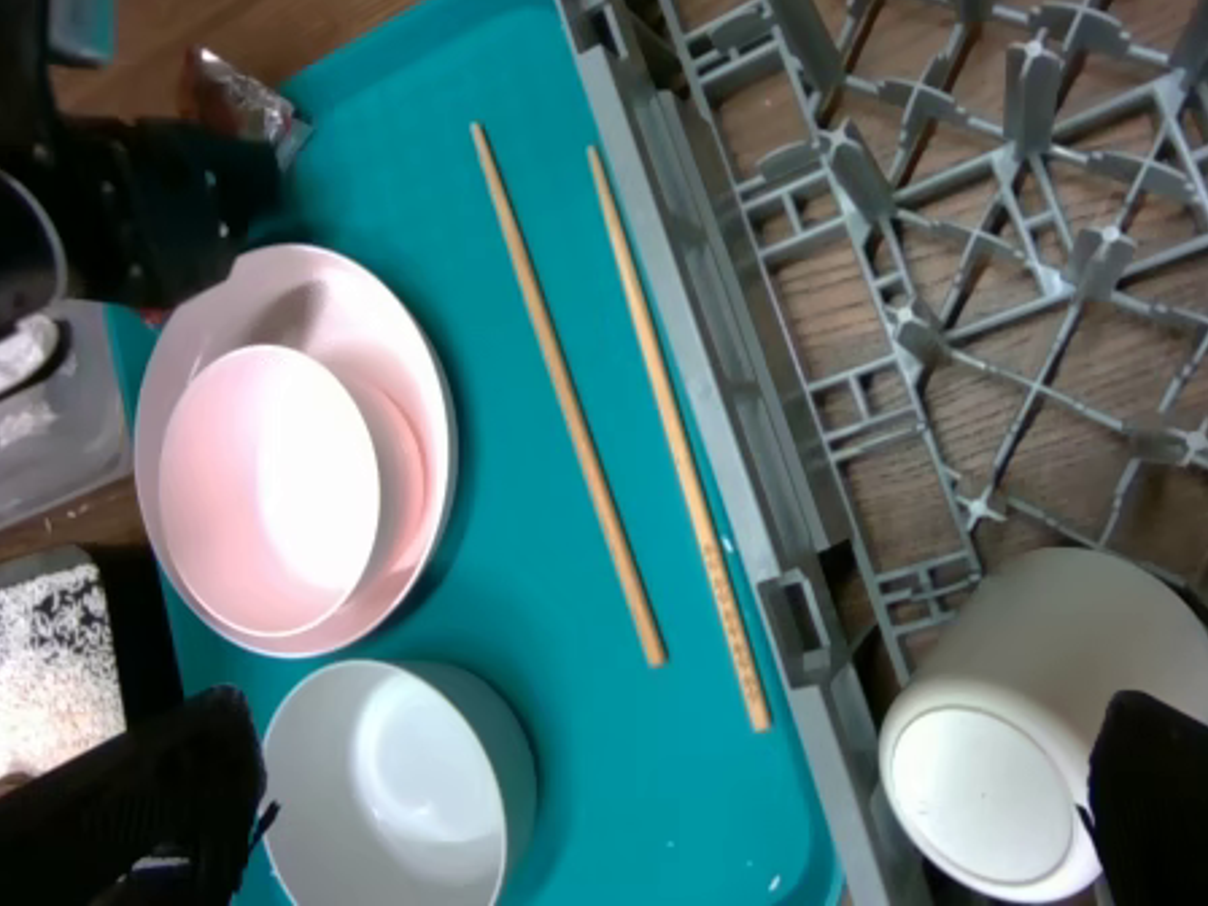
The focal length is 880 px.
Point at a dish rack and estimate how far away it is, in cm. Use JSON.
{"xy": [1031, 179], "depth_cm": 29.6}
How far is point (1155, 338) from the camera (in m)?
0.284
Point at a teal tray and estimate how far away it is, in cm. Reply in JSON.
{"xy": [683, 815], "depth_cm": 34.5}
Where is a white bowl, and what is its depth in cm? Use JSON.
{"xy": [268, 470], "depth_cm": 40.7}
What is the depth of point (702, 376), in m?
0.240
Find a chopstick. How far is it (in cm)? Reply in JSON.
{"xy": [484, 152], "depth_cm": 37.8}
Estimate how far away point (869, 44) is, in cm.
31.8
